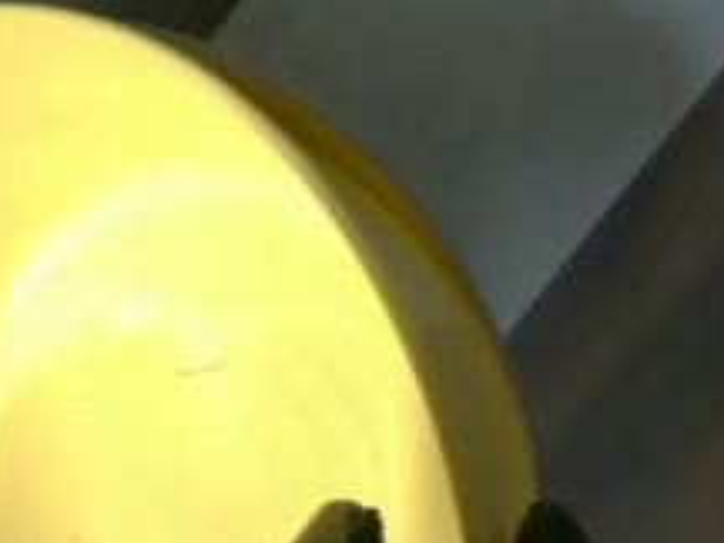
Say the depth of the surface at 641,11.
I'd say 18.3 centimetres.
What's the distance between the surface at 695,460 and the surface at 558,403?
It's about 2.9 centimetres.
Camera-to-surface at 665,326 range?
Roughly 19.7 centimetres.
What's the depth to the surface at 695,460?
Roughly 20.3 centimetres.
